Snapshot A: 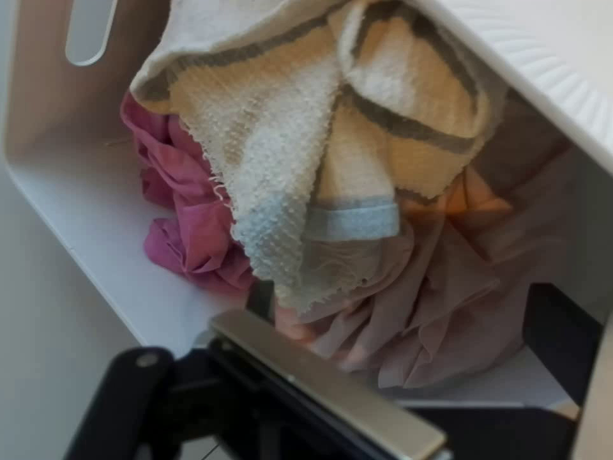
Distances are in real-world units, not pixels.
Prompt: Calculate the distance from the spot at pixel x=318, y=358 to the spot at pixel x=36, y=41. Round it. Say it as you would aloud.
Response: Thirteen inches

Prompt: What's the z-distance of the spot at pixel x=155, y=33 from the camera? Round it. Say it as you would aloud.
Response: Fifteen inches

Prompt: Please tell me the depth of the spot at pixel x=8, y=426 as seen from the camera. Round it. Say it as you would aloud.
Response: Twenty inches

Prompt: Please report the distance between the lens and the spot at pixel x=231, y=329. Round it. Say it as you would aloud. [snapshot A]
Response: Four inches

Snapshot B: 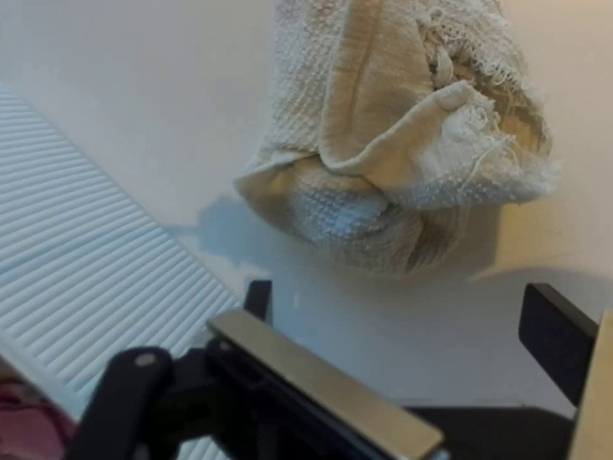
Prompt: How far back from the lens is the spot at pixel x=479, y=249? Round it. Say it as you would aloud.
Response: Eleven inches

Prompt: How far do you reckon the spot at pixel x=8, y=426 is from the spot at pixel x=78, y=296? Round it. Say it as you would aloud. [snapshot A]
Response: Six inches

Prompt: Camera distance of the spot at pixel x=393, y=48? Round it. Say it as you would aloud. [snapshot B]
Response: Eight inches

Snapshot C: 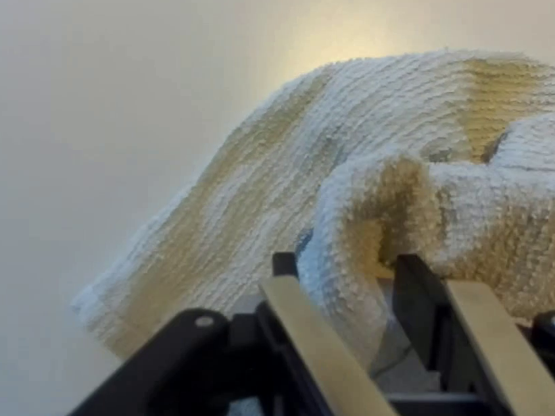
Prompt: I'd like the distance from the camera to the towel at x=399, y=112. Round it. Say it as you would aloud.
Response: Seven inches

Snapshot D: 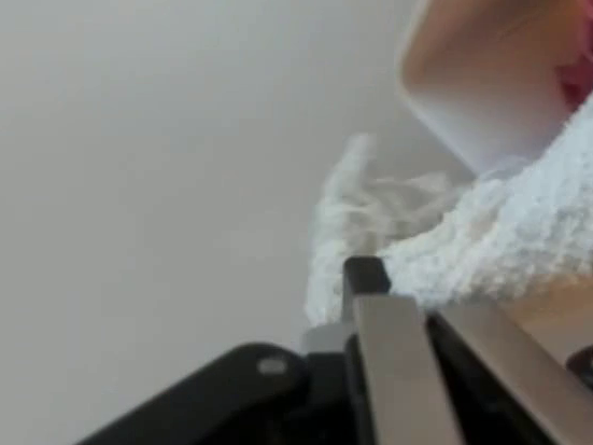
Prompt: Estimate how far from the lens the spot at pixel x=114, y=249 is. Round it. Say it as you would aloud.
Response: Twenty-two inches

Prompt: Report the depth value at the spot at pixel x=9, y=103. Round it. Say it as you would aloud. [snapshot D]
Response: Twenty-one inches

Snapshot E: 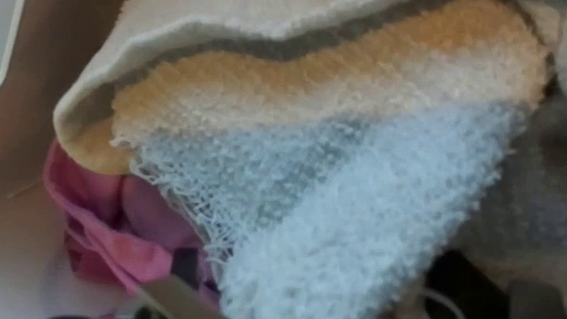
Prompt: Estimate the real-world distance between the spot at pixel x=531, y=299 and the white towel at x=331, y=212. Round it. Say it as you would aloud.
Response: Two inches

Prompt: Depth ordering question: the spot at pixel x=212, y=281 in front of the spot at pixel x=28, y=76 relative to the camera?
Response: Yes

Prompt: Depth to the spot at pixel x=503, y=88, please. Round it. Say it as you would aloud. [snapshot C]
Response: Seven inches

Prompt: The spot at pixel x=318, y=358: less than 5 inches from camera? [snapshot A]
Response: Yes

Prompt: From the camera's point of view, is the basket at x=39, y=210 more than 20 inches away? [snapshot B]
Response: No

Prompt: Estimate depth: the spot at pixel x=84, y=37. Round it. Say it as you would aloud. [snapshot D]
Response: Twenty-two inches

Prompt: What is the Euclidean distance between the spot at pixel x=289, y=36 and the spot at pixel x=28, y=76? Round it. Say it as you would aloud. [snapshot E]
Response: Seven inches

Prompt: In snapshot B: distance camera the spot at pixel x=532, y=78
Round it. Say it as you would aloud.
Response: Ten inches

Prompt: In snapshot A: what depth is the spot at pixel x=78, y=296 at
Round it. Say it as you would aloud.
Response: Twenty inches

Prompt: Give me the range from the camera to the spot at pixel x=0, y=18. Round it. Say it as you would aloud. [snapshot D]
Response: Twenty-one inches

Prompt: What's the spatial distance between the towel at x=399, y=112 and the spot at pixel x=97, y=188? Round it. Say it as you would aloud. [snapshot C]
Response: Six inches

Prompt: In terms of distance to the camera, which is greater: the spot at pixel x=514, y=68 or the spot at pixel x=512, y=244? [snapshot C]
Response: The spot at pixel x=514, y=68

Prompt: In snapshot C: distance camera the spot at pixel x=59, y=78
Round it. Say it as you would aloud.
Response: Ten inches

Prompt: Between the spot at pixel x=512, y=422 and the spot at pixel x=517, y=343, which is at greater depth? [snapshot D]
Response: The spot at pixel x=517, y=343

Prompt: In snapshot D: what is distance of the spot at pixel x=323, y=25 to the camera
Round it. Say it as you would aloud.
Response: Twenty-three inches

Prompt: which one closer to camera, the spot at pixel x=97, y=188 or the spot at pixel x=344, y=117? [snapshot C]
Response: The spot at pixel x=344, y=117

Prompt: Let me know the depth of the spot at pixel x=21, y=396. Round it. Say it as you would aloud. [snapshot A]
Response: Twenty inches

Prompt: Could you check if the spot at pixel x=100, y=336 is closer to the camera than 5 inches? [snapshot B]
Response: No

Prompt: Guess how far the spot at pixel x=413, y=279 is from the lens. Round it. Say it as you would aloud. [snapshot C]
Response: Six inches

